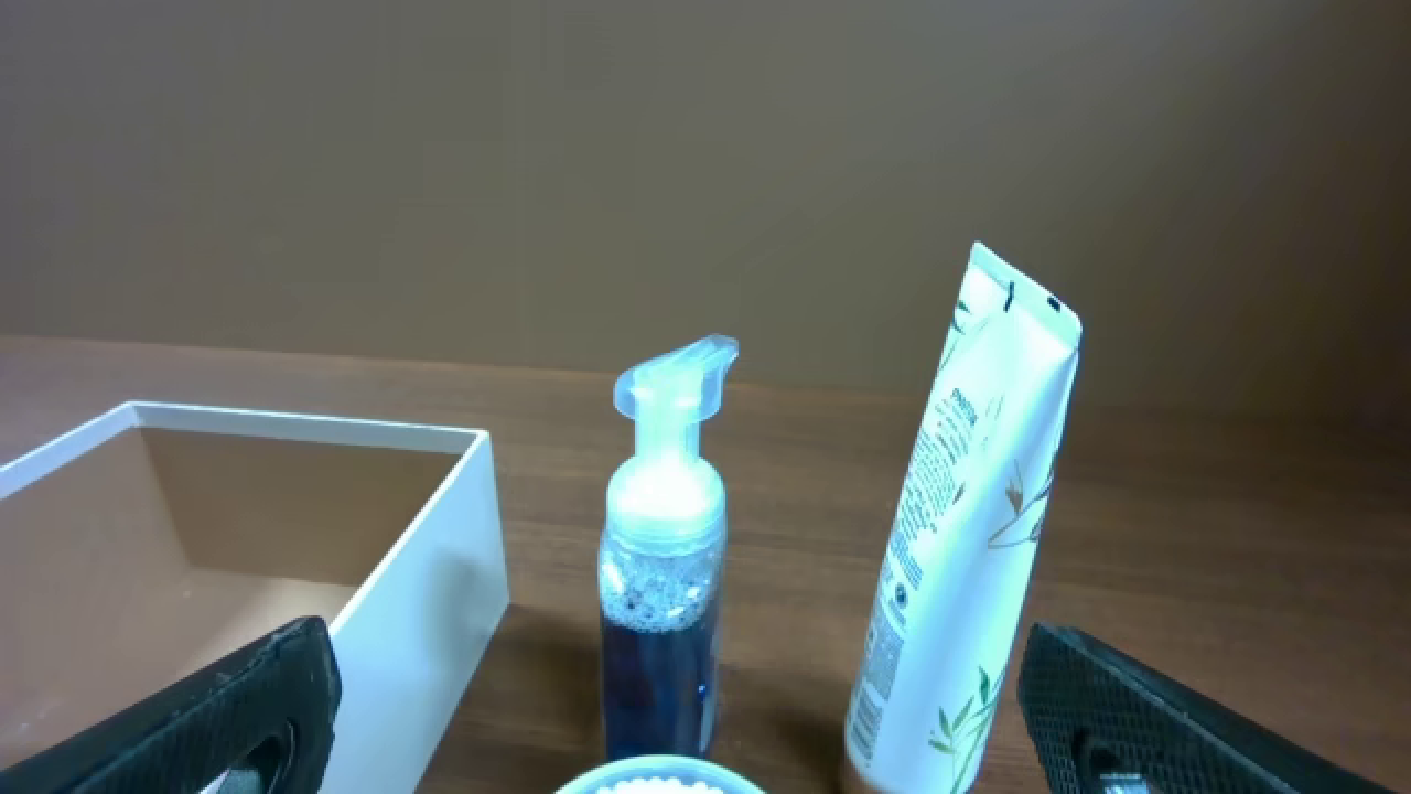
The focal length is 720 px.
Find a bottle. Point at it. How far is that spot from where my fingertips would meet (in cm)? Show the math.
Where the fingertips would meet: at (697, 657), depth ≈ 9.5 cm
Bottle: at (664, 530), depth ≈ 24.1 cm
Ahead = object depth − fingertip depth = 24.1 − 9.5 = 14.6 cm
Right of the fingertips ≈ -1.1 cm
Down from the fingertips ≈ 1.1 cm
Straight-line distance = √(ahead² + right² + down²) = √(14.6² + (-1.1)² + 1.1²) = 14.7 cm
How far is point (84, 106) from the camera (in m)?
0.592
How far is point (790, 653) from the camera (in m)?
0.350
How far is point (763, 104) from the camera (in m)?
0.540
